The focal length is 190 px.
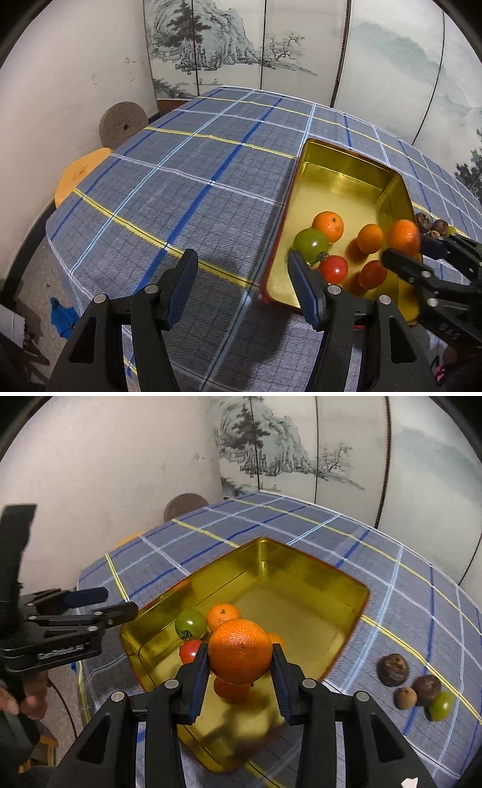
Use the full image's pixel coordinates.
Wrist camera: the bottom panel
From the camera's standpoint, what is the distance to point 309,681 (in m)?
0.07

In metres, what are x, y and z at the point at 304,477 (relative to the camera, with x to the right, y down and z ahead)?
(0.410, -0.769, 0.923)

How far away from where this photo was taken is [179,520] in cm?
47.3

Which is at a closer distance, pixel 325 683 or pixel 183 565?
pixel 325 683

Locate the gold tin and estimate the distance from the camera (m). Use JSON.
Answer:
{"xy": [356, 589], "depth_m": 0.190}

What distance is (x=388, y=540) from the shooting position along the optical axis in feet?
1.14

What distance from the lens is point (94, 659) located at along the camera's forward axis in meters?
0.19

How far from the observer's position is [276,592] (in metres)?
0.25

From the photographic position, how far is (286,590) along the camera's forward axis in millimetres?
250

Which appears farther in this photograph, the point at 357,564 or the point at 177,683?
the point at 357,564

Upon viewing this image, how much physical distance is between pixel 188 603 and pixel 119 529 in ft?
4.89

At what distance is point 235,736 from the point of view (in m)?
0.13

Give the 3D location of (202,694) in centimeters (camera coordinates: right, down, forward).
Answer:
(-1.8, 4.6, 8.2)

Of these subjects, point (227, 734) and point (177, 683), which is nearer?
point (177, 683)

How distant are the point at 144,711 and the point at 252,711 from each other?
4.60 inches

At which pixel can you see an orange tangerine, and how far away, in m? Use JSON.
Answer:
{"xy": [240, 651], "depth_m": 0.096}

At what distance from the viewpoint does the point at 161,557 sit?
345mm

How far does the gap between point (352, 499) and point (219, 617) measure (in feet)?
3.00

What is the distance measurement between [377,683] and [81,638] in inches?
10.55
